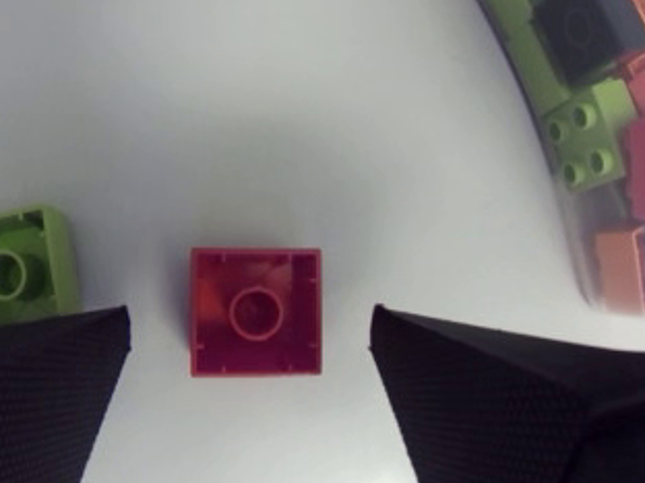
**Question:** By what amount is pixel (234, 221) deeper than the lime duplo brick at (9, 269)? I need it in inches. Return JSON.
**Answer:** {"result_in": 1.1}

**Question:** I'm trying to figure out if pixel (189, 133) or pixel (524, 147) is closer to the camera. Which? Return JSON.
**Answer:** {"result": "pixel (189, 133)"}

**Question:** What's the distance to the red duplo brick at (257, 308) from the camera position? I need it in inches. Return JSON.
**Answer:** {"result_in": 4.5}

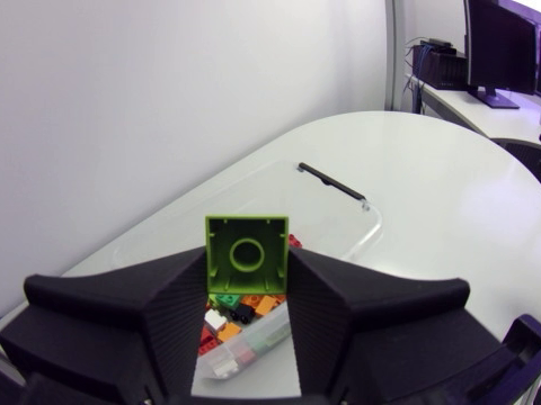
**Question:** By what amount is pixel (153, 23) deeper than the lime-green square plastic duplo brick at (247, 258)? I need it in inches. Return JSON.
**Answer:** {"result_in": 10.9}

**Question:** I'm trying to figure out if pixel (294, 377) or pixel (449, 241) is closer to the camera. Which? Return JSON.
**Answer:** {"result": "pixel (294, 377)"}

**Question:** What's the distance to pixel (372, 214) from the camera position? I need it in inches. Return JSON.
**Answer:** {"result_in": 10.7}

